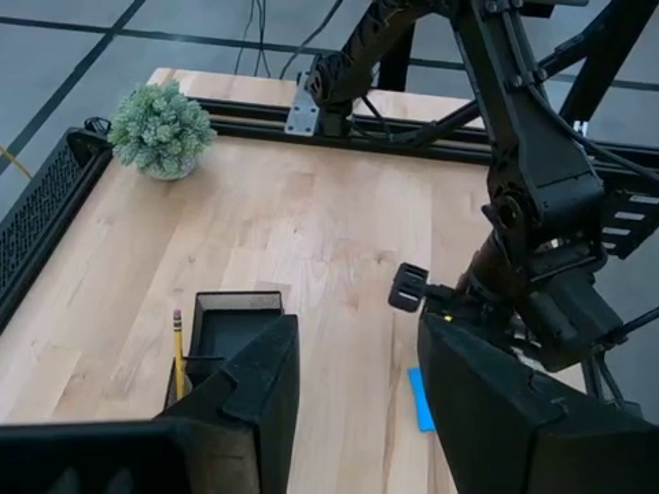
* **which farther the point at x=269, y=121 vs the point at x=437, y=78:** the point at x=437, y=78
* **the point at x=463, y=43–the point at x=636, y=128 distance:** 2.4 m
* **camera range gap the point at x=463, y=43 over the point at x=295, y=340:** 0.3 m
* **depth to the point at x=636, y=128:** 2.2 m
